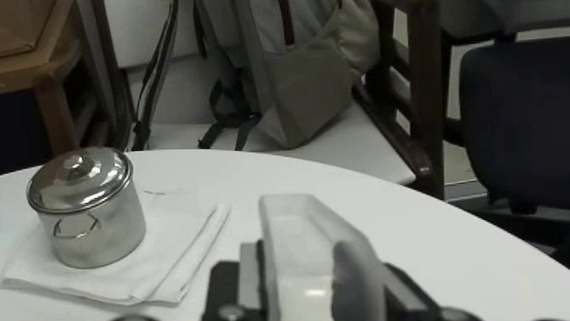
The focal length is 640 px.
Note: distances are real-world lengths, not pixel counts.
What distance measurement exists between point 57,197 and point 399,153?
0.625m

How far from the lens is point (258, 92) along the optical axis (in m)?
1.086

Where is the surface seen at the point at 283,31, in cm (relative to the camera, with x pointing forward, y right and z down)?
(107.7, -0.6, -20.8)

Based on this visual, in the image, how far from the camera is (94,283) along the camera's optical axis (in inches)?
20.97

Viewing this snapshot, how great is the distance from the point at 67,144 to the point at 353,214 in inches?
24.96

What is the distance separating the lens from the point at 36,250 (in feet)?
1.918

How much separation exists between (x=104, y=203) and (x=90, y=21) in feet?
3.065

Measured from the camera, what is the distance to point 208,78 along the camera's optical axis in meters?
1.314

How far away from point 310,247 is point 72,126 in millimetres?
956

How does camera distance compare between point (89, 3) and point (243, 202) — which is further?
point (89, 3)

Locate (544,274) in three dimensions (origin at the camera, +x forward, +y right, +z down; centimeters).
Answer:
(49.4, 18.4, 8.4)

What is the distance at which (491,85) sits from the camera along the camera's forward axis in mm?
1296

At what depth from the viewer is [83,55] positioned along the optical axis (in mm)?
1193

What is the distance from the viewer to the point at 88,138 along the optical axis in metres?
1.123

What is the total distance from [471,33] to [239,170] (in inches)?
27.25

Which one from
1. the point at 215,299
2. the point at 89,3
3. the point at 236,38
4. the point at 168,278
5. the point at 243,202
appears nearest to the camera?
the point at 215,299

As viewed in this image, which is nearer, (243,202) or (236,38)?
(243,202)

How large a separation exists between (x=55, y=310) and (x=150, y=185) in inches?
7.28

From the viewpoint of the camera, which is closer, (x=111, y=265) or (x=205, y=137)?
(x=111, y=265)

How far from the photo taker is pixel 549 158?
1.116 metres

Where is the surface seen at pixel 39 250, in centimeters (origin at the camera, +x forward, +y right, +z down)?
(58.3, -23.5, 8.6)

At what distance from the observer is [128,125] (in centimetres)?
124.0

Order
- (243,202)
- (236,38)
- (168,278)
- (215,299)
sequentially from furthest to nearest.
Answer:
1. (236,38)
2. (243,202)
3. (168,278)
4. (215,299)
